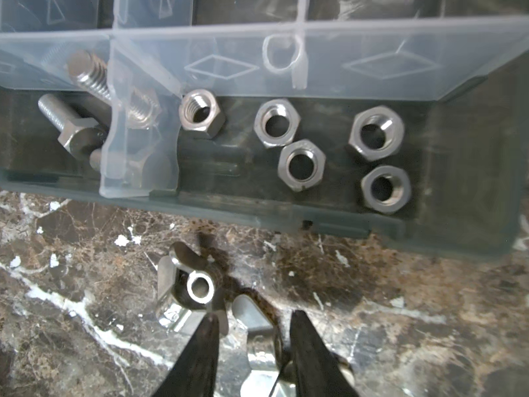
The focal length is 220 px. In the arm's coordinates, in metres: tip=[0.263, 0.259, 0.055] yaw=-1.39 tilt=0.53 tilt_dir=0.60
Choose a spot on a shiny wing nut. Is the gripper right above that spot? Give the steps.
Shiny wing nut: pixel (252, 309)
Going straight down, the gripper lands at: (269, 286)
Error right in the image ≈ -0.009 m
Error up in the image ≈ -0.011 m
Image right, in the arm's axes = (cos(yaw), sin(yaw)) = (cos(-1.39), sin(-1.39)) = (0.180, -0.984)
Image up, in the arm's axes = (-sin(yaw), cos(yaw)) = (0.984, 0.180)
Move = error right × image right + error up × image up = -0.009 × (0.180, -0.984) + (-0.011) × (0.984, 0.180) = (-0.012, 0.007) m
Goal = tip + move = (0.263, 0.259) + (-0.012, 0.007) = (0.251, 0.266) m
Length of the move = √((-0.012)² + 0.007²) = 0.014 m
Lined up (within 0.02 m)? 0.014 < 0.02, so yes
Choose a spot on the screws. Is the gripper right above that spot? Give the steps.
Screws: pixel (69, 123)
Going straight down, the gripper lands at: (269, 286)
Error right in the image ≈ -0.117 m
Error up in the image ≈ 0.093 m
Image right, in the arm's axes = (cos(yaw), sin(yaw)) = (cos(-1.39), sin(-1.39)) = (0.180, -0.984)
Image up, in the arm's axes = (-sin(yaw), cos(yaw)) = (0.984, 0.180)
Move = error right × image right + error up × image up = -0.117 × (0.180, -0.984) + 0.093 × (0.984, 0.180) = (0.070, 0.132) m
Goal = tip + move = (0.263, 0.259) + (0.070, 0.132) = (0.333, 0.391) m
Length of the move = √(0.070² + 0.132²) = 0.149 m
Lined up (within 0.02 m)? 0.149 ≥ 0.02, so no
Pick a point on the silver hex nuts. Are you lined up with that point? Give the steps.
Silver hex nuts: pixel (276, 123)
Going straight down, the gripper lands at: (269, 286)
Error right in the image ≈ 0.005 m
Error up in the image ≈ 0.091 m
Image right, in the arm's axes = (cos(yaw), sin(yaw)) = (cos(-1.39), sin(-1.39)) = (0.180, -0.984)
Image up, in the arm's axes = (-sin(yaw), cos(yaw)) = (0.984, 0.180)
Move = error right × image right + error up × image up = 0.005 × (0.180, -0.984) + 0.091 × (0.984, 0.180) = (0.090, 0.011) m
Goal = tip + move = (0.263, 0.259) + (0.090, 0.011) = (0.353, 0.270) m
Length of the move = √(0.090² + 0.011²) = 0.091 m
Lined up (within 0.02 m)? 0.091 ≥ 0.02, so no
